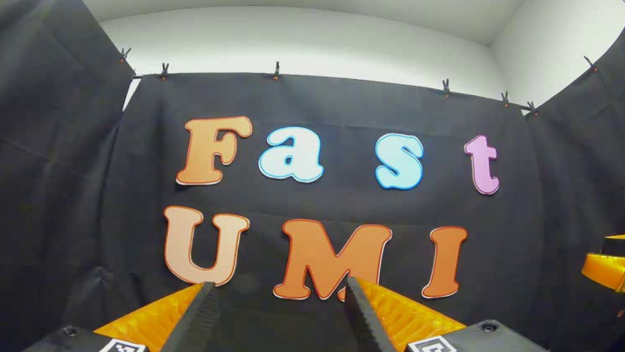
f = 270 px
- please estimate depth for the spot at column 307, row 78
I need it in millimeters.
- approximately 1127 millimeters
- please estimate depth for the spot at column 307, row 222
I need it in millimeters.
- approximately 845 millimeters
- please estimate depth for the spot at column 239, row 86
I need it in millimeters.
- approximately 1079 millimeters
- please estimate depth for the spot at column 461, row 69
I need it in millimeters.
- approximately 2014 millimeters
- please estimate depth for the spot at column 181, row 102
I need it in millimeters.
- approximately 1006 millimeters
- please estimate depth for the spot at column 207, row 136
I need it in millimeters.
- approximately 949 millimeters
